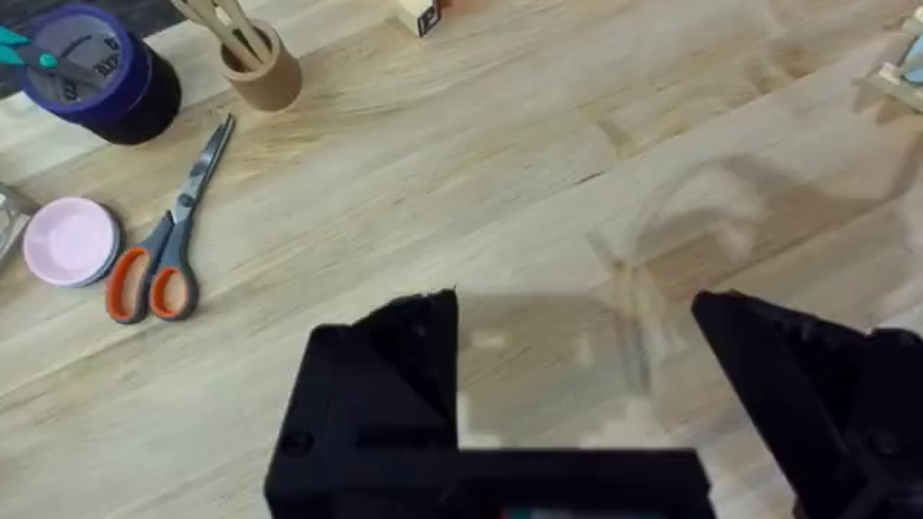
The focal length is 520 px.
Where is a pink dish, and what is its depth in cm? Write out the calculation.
Location: (69, 238)
Edge pixels: (73, 196), (73, 286)
Apparent size = 286 - 196 = 90 px
Real size: about 8.1 cm
Distance = focal length * real size / apparent size = 520 * 8.1 / 90 = 46.8 cm
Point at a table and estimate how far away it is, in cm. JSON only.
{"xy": [505, 173], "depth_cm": 48.4}
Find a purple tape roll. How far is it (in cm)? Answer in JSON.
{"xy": [94, 65], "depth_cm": 43.6}
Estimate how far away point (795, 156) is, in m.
0.48
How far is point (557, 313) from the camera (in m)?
0.46
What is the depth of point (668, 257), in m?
0.47
